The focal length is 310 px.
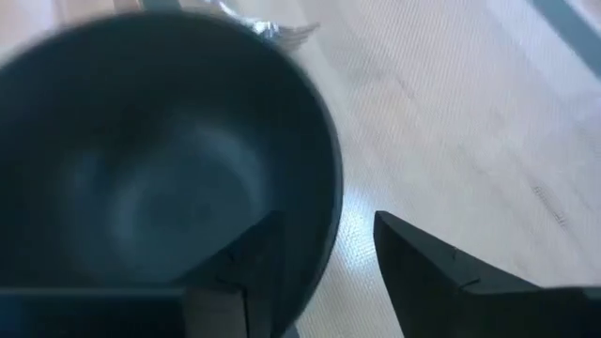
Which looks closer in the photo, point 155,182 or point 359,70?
point 155,182

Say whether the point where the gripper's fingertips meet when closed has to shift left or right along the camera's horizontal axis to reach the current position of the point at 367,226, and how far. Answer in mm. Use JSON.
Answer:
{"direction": "right", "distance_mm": 27}

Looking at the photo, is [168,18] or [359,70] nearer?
[168,18]

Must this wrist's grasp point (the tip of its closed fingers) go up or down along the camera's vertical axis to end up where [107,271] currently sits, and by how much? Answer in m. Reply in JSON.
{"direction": "down", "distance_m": 0.026}

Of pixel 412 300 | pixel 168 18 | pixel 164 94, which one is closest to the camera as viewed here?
pixel 412 300

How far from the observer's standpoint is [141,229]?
0.145 meters

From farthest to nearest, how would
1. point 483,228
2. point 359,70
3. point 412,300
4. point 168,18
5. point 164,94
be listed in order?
point 359,70
point 483,228
point 164,94
point 168,18
point 412,300

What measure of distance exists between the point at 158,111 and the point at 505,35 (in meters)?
0.234

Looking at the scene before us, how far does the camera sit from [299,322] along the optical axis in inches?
6.04

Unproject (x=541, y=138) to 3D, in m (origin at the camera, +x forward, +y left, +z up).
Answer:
(0.186, -0.148, 0.020)

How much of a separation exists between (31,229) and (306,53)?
0.178m

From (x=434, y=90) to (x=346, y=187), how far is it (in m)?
0.090

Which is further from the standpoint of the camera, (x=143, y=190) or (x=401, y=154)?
(x=401, y=154)

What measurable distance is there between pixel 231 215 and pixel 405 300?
0.093m

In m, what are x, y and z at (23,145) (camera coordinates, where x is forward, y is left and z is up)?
(0.121, 0.111, 0.010)

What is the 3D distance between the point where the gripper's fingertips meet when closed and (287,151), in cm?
4.2

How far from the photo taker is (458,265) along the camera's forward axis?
6.6 cm

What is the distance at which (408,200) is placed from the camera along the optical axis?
0.174 m

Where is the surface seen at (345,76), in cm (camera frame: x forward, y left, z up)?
(20.4, -3.0, 6.3)

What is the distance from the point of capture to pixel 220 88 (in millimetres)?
139

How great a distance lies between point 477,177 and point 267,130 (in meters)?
0.127

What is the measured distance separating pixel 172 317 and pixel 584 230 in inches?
8.52

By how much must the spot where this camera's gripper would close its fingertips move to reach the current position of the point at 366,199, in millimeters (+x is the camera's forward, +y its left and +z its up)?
(65, -27, 2)

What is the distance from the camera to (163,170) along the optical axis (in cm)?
15.2

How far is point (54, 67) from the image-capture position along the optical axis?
0.395 feet

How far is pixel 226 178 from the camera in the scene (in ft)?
0.499

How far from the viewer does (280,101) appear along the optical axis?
13.0 centimetres
